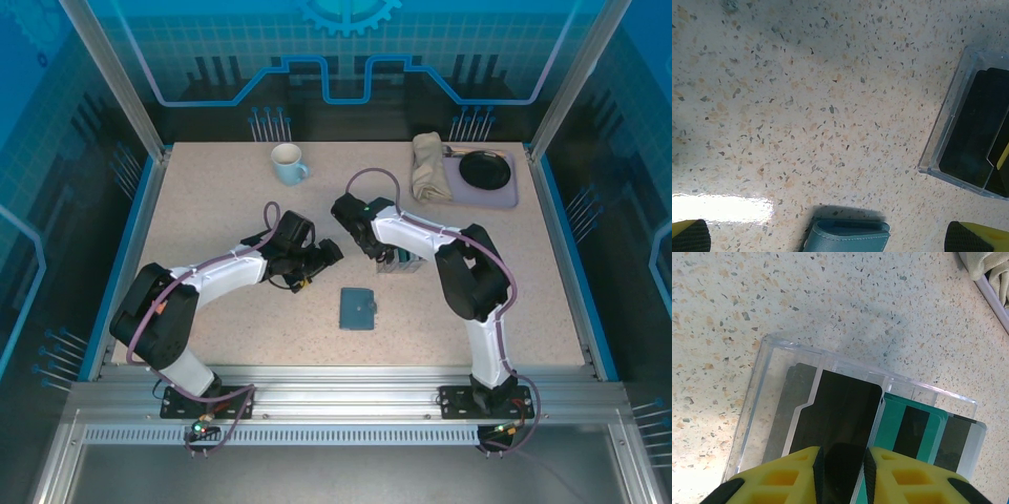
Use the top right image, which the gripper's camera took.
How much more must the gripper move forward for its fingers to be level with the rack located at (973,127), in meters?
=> 0.124
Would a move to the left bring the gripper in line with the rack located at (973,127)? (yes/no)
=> No
